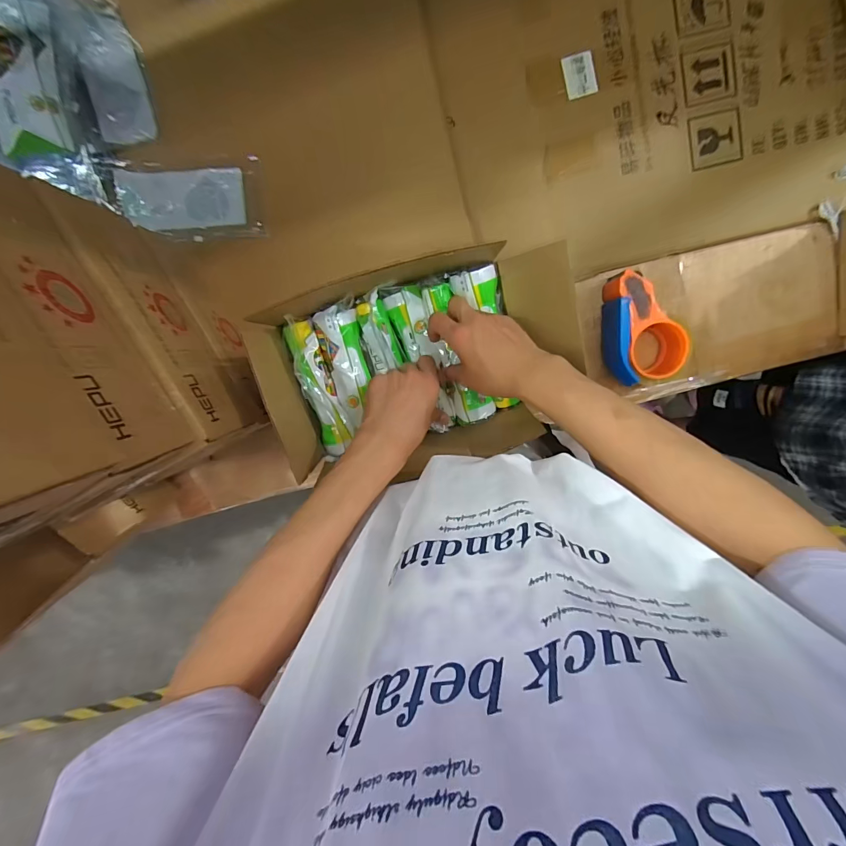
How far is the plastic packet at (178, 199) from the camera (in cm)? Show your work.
Edges: (116, 204), (261, 197)
Actual size ~ 20.5 cm
Size in the image = sqrt((261 - 116)**2 + (204 - 197)**2) = 145 px
Focal length ~ 400 px
Distance = focal length * actual size / size in the image = 400 * 20.5 / 145 = 56.6 cm
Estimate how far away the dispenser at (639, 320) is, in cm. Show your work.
Edges: (630, 268), (630, 386)
Actual size ~ 16.6 cm
Size in the image = 386 - 268 = 118 px
Distance = focal length * actual size / size in the image = 400 * 16.6 / 118 = 56.3 cm
